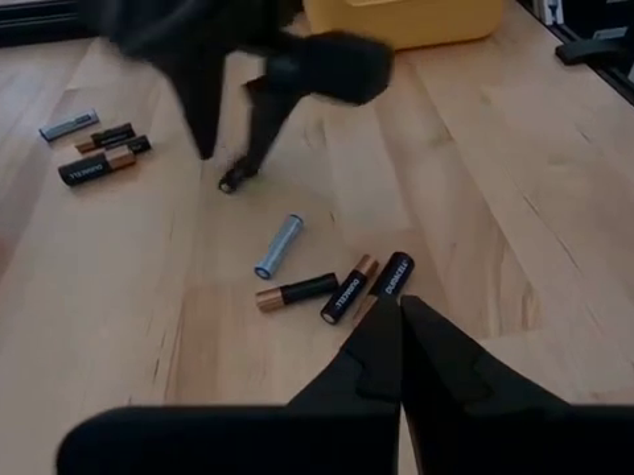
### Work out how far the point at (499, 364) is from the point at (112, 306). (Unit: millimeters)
225 millimeters

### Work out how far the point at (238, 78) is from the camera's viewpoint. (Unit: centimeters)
40 centimeters

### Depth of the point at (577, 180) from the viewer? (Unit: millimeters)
265 millimeters

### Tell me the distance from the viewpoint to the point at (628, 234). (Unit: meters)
0.23 meters

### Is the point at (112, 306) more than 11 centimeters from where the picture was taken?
yes

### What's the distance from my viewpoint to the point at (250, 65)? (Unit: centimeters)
41 centimeters

